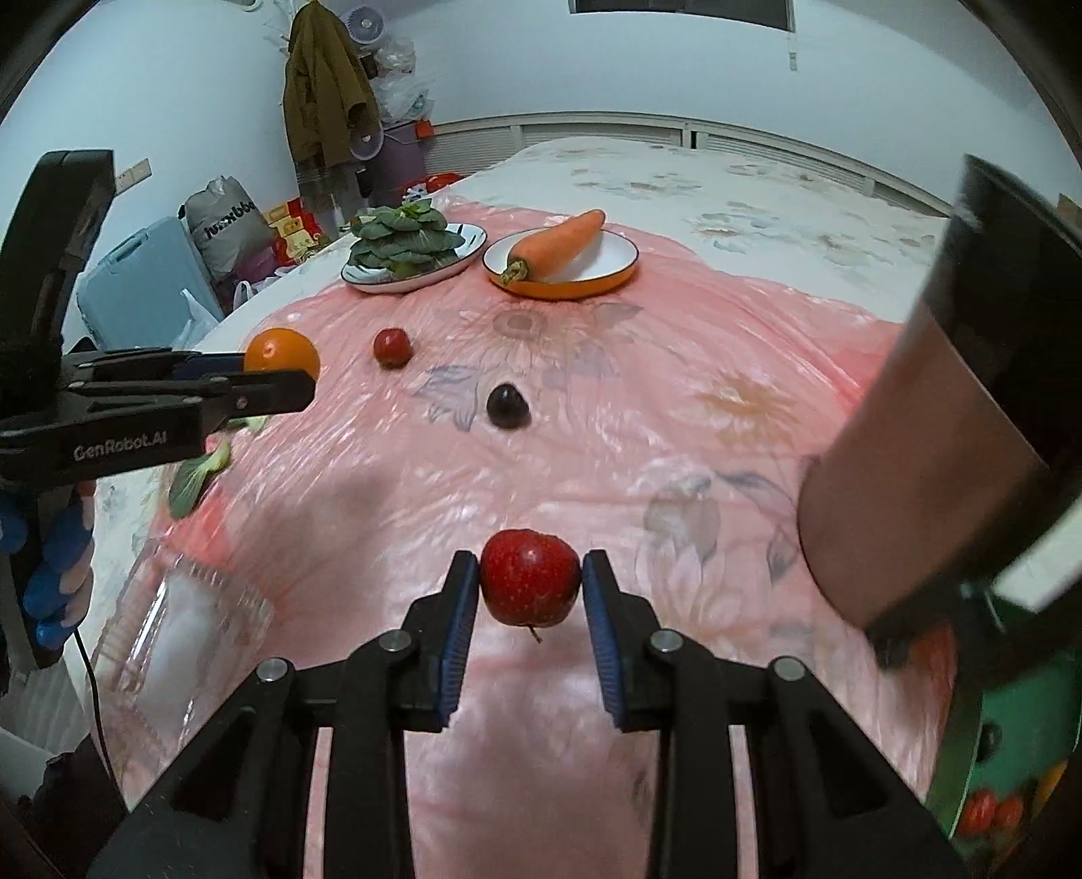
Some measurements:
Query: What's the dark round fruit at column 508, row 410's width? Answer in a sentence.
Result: The estimated width of the dark round fruit at column 508, row 410 is 2.7 cm.
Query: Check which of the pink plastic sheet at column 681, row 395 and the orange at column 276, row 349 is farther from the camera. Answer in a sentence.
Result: Between the pink plastic sheet at column 681, row 395 and the orange at column 276, row 349, the more distant from the lens is the pink plastic sheet.
